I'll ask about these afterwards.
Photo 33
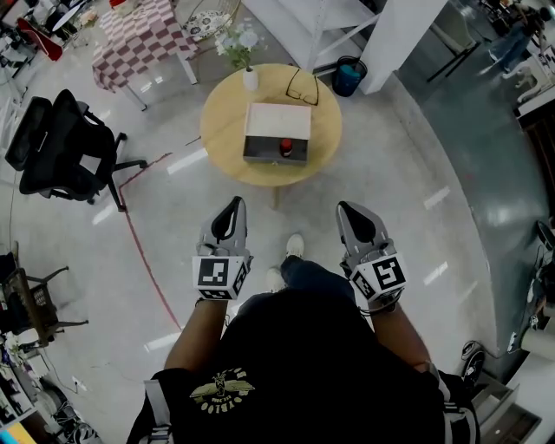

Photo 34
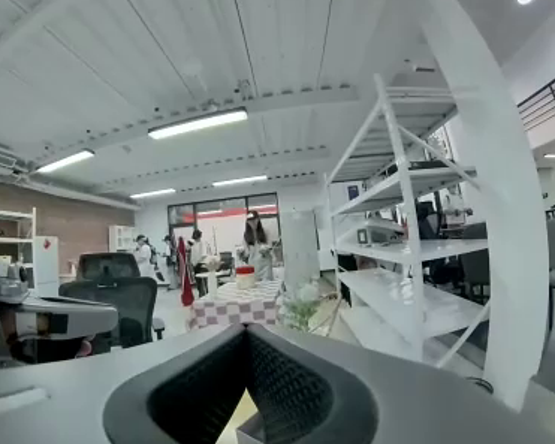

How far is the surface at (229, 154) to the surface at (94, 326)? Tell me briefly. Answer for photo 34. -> roughly 4.29 m
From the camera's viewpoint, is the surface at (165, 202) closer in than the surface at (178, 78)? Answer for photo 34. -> nope
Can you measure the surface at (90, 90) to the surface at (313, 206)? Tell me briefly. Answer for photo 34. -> Estimated: 4.57 m.
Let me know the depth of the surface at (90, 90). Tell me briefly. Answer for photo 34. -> Approximately 1.66 m.
